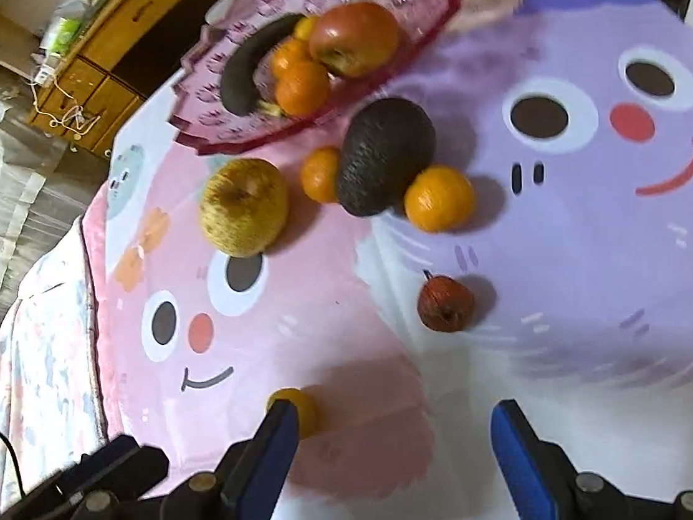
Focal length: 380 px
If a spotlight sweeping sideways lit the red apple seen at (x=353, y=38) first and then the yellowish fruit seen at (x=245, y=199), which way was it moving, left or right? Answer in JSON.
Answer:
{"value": "left"}
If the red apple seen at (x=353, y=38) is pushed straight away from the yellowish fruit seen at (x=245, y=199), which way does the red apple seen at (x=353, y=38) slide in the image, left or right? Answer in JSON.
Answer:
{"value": "right"}
